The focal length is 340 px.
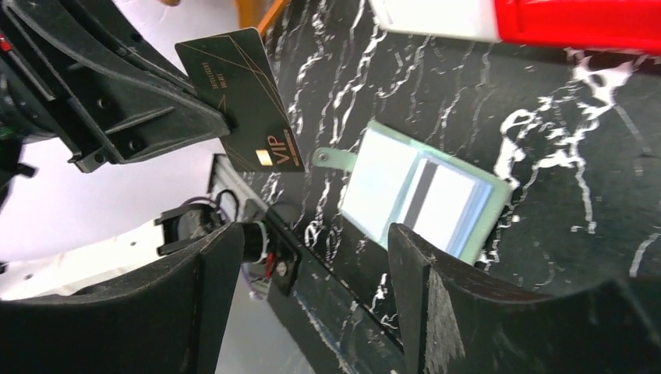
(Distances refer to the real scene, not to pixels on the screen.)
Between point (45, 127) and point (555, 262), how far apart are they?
0.345 m

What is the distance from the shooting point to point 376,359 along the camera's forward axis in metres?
0.326

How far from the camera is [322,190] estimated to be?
1.370 feet

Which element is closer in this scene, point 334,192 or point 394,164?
point 394,164

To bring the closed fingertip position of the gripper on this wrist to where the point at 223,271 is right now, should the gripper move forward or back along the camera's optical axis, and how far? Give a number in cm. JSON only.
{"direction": "back", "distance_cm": 2.9}

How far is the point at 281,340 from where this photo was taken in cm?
47.7

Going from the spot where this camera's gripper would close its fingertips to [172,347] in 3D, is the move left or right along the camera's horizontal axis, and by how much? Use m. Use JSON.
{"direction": "left", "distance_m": 0.031}

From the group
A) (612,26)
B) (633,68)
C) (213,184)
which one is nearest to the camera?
(612,26)

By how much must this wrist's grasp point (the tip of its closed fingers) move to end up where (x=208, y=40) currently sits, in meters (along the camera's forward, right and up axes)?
(0.020, -0.054, 0.094)

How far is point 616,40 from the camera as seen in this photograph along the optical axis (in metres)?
0.162

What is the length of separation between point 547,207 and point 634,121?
0.209ft

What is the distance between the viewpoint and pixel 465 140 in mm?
262

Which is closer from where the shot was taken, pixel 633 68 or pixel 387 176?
pixel 633 68

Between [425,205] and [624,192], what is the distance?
0.126 meters

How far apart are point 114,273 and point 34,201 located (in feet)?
1.098

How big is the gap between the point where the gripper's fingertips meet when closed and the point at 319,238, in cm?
26.9

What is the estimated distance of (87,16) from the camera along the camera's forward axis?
19.0 centimetres

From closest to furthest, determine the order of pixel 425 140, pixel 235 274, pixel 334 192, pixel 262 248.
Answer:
pixel 235 274, pixel 425 140, pixel 334 192, pixel 262 248

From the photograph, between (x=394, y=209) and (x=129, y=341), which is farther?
(x=394, y=209)

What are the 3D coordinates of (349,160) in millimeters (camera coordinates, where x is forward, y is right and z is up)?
(374, 20, 34)

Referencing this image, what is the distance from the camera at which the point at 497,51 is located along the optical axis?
0.806 feet

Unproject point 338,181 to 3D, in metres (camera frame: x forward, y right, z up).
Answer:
(0.391, 0.009, 0.011)

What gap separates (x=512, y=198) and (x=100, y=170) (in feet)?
2.302

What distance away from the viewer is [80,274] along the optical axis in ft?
1.318

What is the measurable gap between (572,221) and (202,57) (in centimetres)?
23.1

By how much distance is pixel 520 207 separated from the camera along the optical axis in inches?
8.89

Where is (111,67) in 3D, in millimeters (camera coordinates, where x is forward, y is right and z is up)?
(185, -121, 68)
